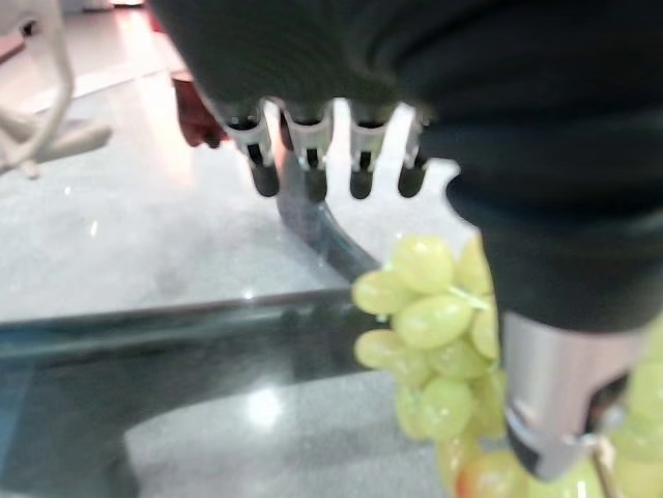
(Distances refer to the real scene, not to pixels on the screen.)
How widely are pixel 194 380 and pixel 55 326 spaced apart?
8.2 centimetres

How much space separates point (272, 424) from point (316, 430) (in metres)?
0.02

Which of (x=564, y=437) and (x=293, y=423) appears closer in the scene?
(x=564, y=437)

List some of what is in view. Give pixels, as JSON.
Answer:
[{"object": "grapes", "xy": [431, 323]}]

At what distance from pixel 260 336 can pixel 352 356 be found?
62mm

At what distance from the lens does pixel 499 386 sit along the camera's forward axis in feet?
0.48

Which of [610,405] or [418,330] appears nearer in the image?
[610,405]

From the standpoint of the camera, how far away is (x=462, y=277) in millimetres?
152

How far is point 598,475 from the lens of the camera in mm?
123

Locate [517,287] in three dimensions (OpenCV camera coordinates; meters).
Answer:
(0.035, 0.004, 0.062)

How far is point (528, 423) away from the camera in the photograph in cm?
7.8

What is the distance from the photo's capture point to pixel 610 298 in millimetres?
54

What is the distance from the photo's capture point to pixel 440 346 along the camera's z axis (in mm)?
160

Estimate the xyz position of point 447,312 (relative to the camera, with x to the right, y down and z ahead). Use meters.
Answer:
(0.051, 0.021, 0.149)

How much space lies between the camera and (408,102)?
0.07 m

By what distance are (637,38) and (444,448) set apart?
0.17m

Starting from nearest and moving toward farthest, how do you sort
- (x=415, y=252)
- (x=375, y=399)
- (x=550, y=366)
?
1. (x=550, y=366)
2. (x=415, y=252)
3. (x=375, y=399)

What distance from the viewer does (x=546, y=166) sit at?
0.05m
